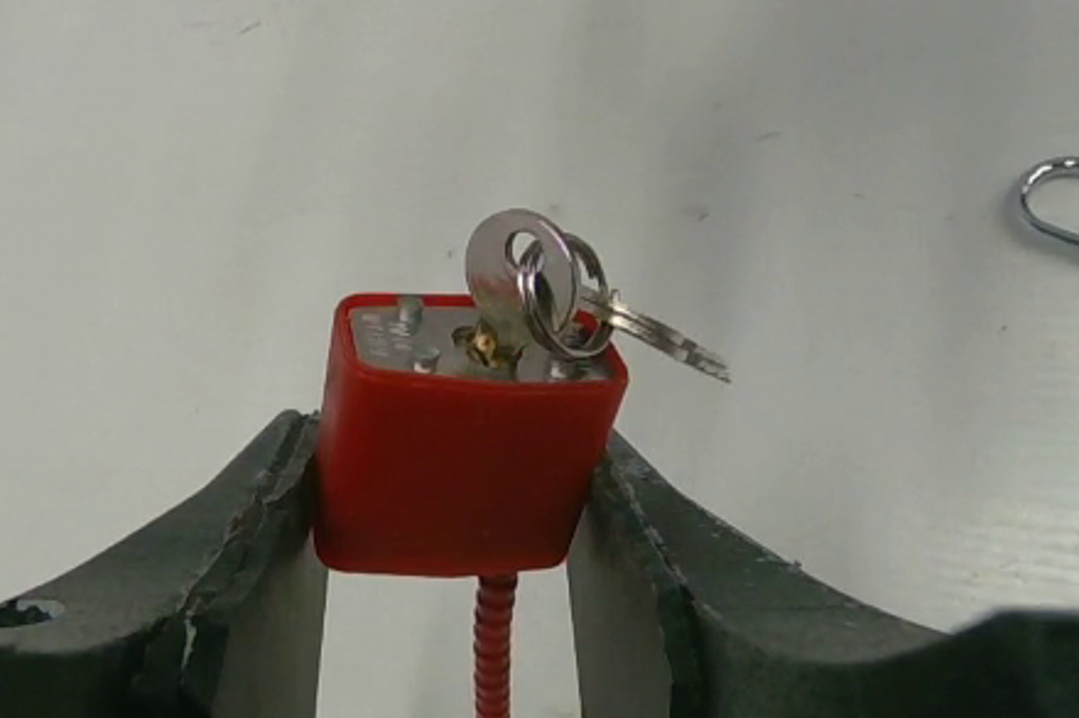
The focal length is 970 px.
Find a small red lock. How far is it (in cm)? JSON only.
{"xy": [454, 464], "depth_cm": 11.1}
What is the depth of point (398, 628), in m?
0.292
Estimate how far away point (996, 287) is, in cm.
23.3
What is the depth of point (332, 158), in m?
0.382
